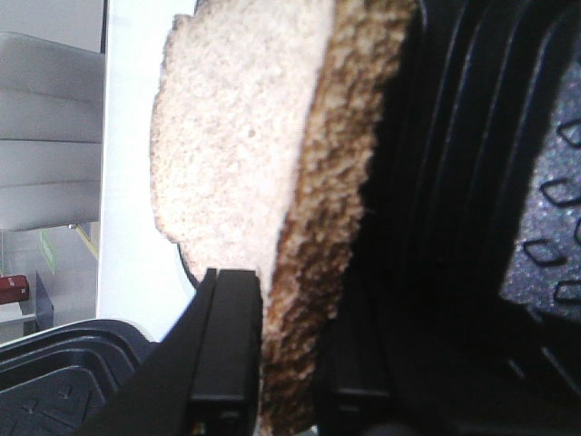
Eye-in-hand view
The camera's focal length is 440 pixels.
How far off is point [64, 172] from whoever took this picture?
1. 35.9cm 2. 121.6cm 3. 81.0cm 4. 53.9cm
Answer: 2
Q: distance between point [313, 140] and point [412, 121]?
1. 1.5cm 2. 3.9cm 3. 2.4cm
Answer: 2
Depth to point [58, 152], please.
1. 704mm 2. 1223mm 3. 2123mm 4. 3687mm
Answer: 2
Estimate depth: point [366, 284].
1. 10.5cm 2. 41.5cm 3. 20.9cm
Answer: 1
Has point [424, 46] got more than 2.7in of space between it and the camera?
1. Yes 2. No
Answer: 1
